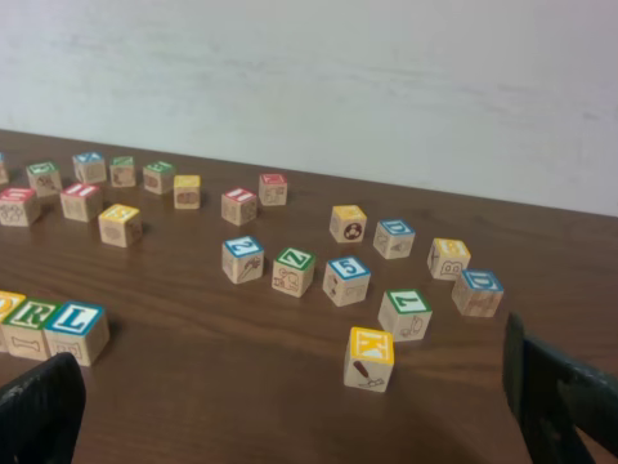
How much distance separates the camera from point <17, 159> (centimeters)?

55.7cm

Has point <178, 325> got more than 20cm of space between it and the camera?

yes

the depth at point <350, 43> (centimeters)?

53.5cm

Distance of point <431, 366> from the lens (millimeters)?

330mm

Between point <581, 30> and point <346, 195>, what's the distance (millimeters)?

334mm

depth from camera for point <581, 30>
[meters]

0.505m

